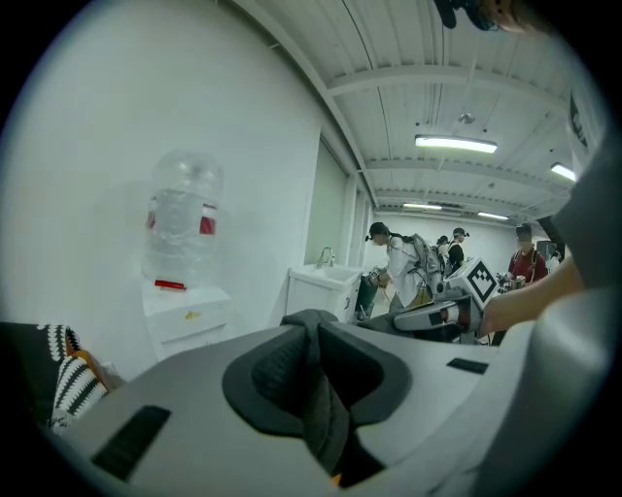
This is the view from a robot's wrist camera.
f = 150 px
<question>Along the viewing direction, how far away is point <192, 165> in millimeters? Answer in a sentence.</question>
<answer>The camera is separated from point <192, 165> by 352 mm.</answer>
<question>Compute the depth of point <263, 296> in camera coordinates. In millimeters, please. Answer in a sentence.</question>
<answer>The range from the camera to point <263, 296> is 1050 mm.</answer>
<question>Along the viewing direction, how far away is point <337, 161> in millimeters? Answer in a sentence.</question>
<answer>The camera sees point <337, 161> at a depth of 2348 mm.</answer>
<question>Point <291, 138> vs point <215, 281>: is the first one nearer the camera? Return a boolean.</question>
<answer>false</answer>
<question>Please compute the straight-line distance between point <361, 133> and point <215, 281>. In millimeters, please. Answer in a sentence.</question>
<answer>Point <215, 281> lies at a distance from point <361, 133> of about 2704 mm.</answer>
